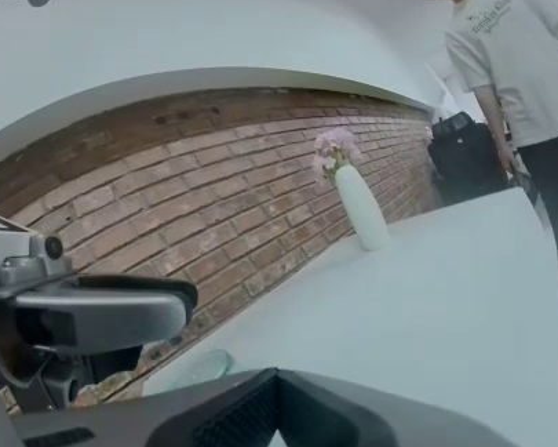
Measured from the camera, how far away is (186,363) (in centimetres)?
35.1

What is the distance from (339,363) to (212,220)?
1.592 feet

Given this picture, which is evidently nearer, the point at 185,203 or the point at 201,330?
the point at 201,330

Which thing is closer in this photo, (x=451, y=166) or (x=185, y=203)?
(x=185, y=203)

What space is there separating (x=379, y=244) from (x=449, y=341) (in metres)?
0.333

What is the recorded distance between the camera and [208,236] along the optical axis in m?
0.547

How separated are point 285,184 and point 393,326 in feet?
1.981

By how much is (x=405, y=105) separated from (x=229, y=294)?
2330 millimetres

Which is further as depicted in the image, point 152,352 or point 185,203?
point 185,203

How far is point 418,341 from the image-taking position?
0.494 feet

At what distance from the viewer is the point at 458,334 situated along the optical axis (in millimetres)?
130

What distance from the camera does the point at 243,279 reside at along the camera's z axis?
1.819ft

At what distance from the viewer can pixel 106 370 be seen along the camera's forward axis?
122mm

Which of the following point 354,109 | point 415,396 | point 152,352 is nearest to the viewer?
point 415,396

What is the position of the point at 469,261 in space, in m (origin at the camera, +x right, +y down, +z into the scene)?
(0.252, 0.037, 0.213)

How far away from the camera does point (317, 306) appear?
33.4cm

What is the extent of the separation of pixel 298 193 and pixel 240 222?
252 millimetres

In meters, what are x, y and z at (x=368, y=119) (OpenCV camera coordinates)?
(0.547, -0.671, 1.228)

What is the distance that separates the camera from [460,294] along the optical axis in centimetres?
17.1

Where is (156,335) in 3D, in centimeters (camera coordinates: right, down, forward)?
(-6.7, 5.7, 9.1)

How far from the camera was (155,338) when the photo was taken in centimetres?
9.0

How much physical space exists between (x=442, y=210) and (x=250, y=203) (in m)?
0.538

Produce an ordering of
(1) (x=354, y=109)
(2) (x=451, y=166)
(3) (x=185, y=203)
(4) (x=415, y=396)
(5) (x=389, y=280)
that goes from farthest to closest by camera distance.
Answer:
(2) (x=451, y=166), (1) (x=354, y=109), (3) (x=185, y=203), (5) (x=389, y=280), (4) (x=415, y=396)
